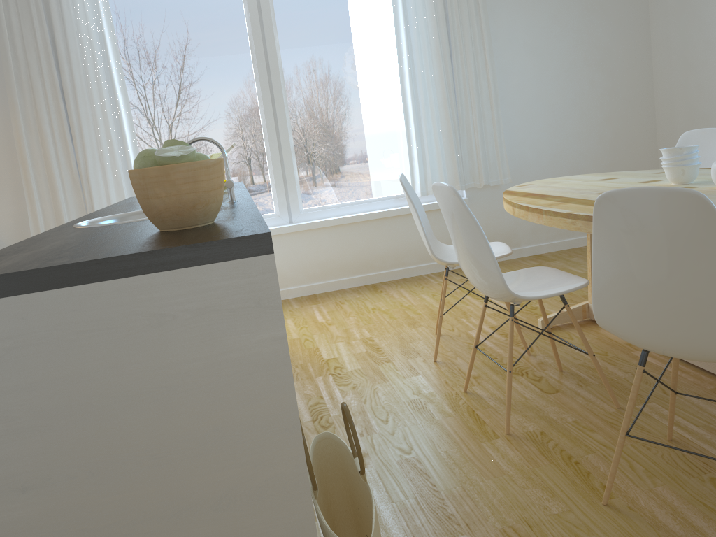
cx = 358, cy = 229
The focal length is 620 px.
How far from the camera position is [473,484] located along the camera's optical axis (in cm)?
191

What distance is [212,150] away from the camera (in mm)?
4471

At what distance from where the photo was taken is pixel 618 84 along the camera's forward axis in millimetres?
4962

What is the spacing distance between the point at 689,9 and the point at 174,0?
3.71 m

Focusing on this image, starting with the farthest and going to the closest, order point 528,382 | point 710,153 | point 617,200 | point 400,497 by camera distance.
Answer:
1. point 710,153
2. point 528,382
3. point 400,497
4. point 617,200

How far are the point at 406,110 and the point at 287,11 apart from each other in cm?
112

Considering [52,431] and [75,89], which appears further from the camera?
[75,89]

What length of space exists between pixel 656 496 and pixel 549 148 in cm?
352

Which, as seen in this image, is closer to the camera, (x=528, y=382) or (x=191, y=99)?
(x=528, y=382)

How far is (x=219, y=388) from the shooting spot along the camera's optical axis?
1119 millimetres

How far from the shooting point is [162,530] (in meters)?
1.13

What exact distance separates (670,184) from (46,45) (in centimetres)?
377

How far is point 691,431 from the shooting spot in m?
2.05

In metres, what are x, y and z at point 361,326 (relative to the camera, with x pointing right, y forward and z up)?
(0.02, 3.69, -0.58)

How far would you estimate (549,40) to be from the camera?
15.7 feet

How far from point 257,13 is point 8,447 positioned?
3.85 m

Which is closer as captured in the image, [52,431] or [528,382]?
[52,431]

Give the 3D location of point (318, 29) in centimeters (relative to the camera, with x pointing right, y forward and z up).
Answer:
(-29, 453, 146)

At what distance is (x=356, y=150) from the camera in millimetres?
4685

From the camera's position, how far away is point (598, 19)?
4864 mm

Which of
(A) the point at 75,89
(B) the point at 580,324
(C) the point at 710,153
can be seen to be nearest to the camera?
(B) the point at 580,324

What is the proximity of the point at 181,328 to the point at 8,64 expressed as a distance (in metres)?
3.70

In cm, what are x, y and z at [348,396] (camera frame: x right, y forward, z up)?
(-4, 270, -73)
